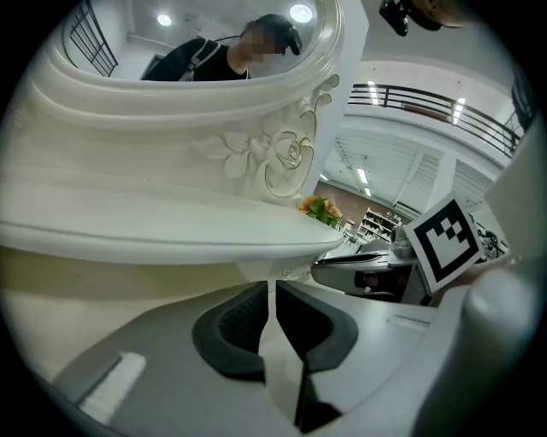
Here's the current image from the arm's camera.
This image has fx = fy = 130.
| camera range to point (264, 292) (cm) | 9.9 |
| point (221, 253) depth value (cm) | 6.7 |
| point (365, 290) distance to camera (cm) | 11.3 |
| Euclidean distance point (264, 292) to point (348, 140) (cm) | 344.5 |
